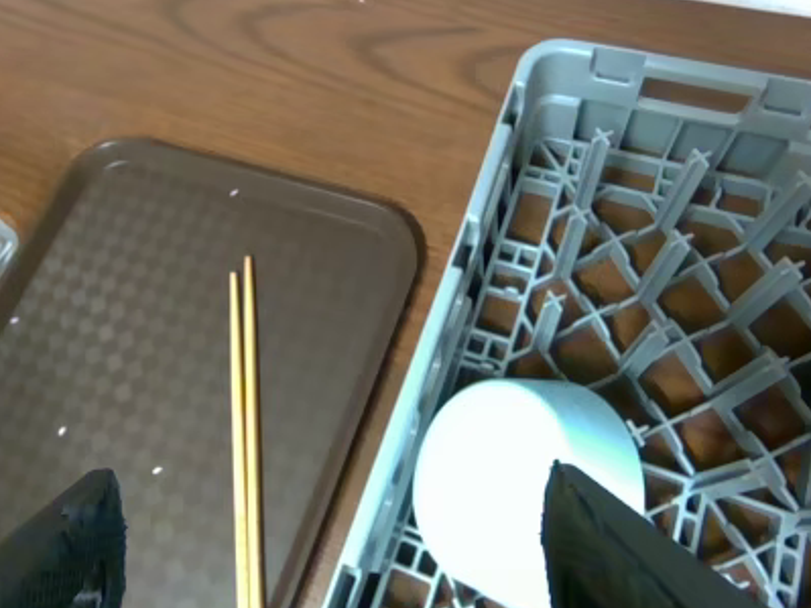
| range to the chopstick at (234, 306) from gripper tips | 0.388 meters |
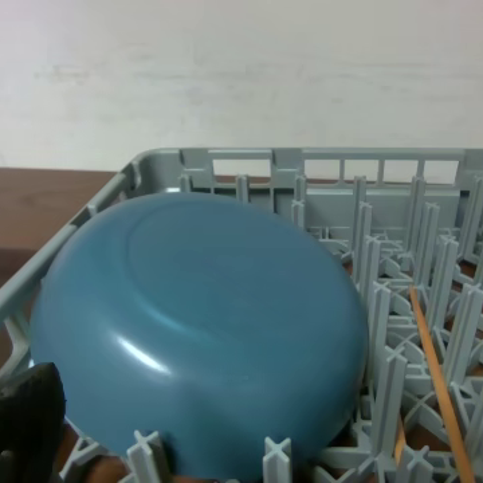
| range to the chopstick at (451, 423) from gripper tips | 0.203 meters |
